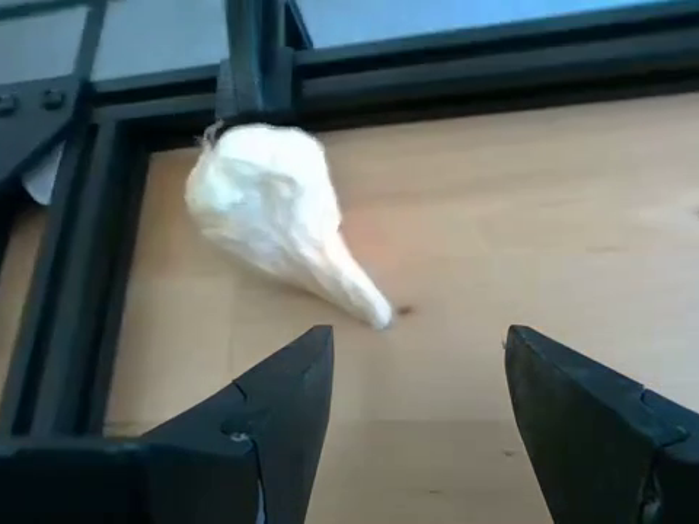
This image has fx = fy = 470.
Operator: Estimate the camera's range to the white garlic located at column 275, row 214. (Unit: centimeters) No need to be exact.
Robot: 13 cm from the camera.
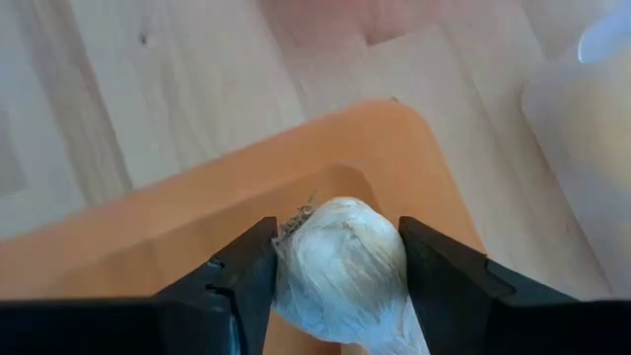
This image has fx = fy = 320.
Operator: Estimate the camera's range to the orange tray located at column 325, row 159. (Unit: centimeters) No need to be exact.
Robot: 17 cm from the camera.
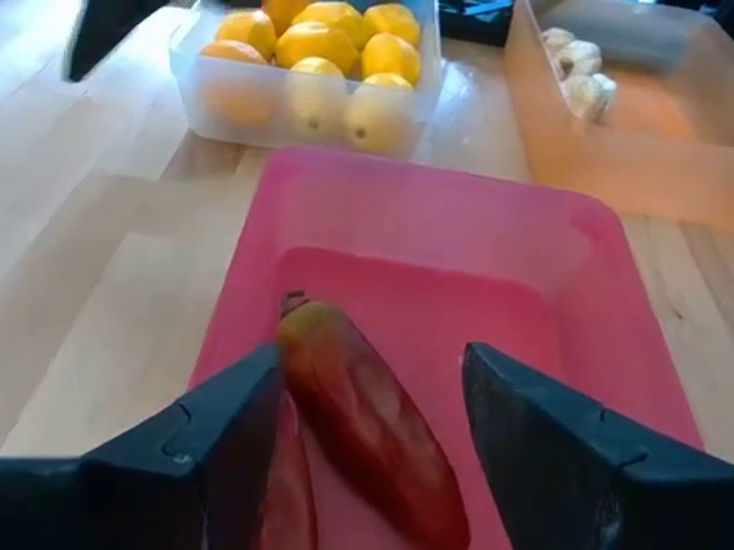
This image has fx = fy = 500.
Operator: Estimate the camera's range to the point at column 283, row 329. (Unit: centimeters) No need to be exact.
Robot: 23 cm from the camera.
